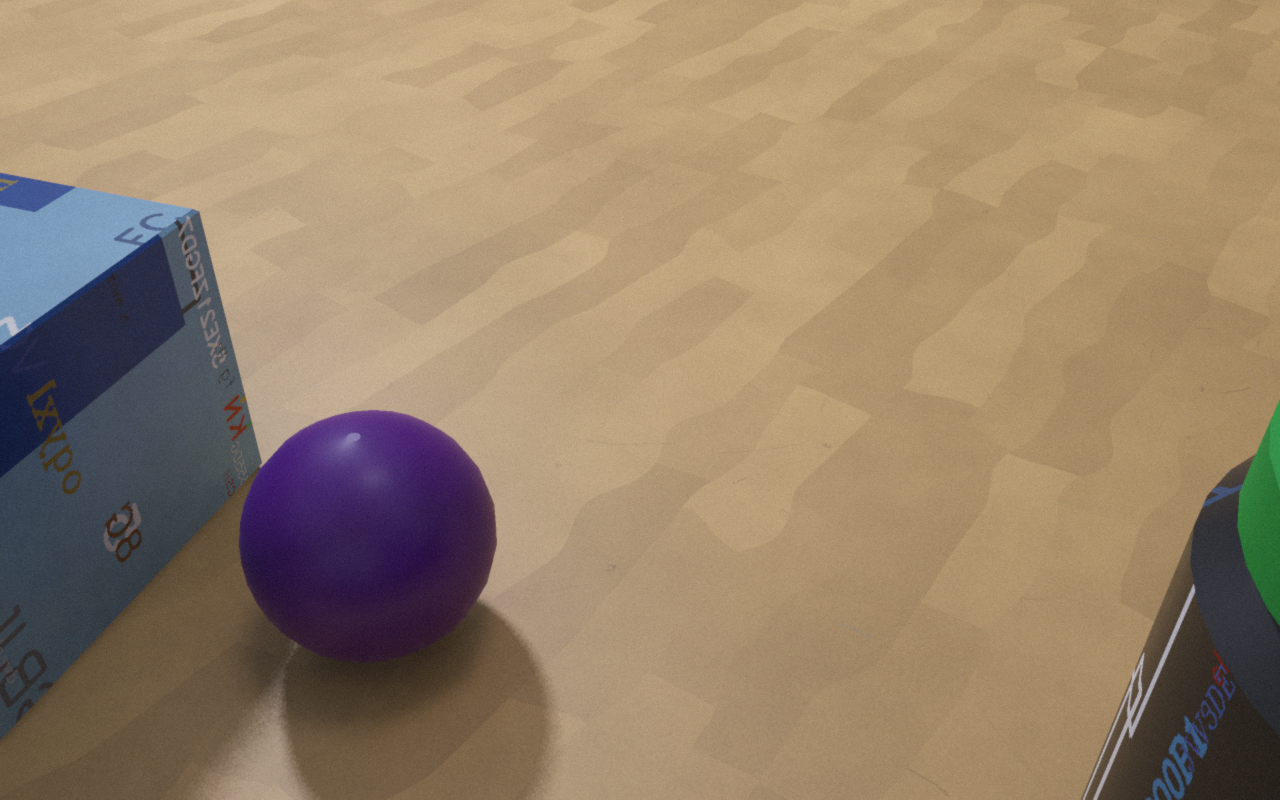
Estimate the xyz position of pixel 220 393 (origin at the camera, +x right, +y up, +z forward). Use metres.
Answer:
(-0.094, 0.001, 0.254)

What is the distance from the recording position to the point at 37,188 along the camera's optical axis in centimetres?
24.0

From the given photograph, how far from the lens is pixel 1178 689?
137mm

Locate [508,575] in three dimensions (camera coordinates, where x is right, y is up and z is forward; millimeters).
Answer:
(-29, -38, 247)

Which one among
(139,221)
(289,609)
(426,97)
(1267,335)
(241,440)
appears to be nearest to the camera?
(289,609)

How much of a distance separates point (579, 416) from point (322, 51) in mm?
288

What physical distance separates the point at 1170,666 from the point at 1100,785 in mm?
33

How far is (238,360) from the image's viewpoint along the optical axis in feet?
1.02

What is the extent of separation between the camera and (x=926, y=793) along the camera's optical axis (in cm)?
20.5

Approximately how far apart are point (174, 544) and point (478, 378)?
8.9 cm

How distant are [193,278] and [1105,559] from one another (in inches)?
8.13

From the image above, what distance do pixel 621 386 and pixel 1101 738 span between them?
14.4 centimetres

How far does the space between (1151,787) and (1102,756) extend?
2.5cm

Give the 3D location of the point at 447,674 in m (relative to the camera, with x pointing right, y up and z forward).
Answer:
(-0.038, -0.054, 0.225)

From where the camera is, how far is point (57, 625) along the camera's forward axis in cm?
21.9

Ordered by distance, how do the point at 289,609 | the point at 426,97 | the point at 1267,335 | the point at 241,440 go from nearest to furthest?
the point at 289,609 → the point at 241,440 → the point at 1267,335 → the point at 426,97

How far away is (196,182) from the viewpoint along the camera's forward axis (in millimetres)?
397

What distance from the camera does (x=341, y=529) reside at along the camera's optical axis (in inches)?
7.79

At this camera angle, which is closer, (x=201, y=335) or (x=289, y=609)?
(x=289, y=609)

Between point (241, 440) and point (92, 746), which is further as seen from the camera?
point (241, 440)

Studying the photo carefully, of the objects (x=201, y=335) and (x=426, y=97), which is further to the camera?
(x=426, y=97)

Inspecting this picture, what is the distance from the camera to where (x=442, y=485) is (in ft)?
0.68

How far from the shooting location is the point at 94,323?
8.37 inches
